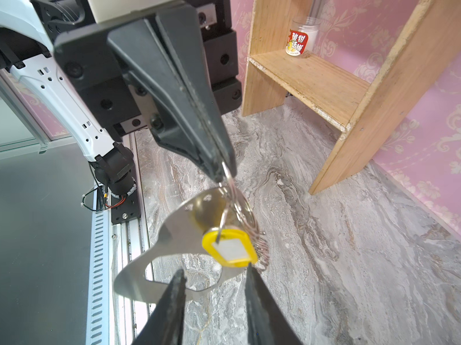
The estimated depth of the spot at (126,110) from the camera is 11.9 centimeters.
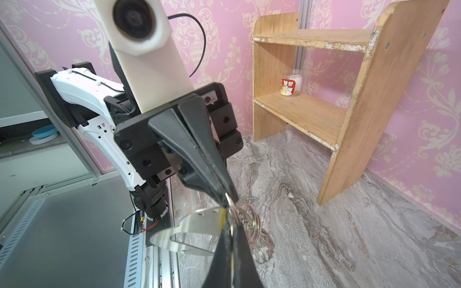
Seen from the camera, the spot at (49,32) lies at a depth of 48.2 centimeters.
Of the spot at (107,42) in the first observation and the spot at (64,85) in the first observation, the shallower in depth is the spot at (107,42) in the first observation.
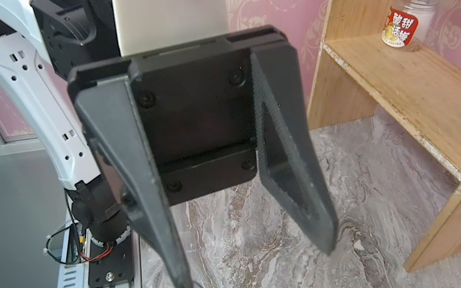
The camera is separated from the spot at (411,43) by 64.3 centimeters.
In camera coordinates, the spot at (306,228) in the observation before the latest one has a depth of 46.8 centimeters.
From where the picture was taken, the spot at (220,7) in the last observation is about 16.2 centimeters away.
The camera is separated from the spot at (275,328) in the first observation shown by 6.3 centimeters.
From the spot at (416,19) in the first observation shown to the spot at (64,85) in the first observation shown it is 56.5 centimeters.
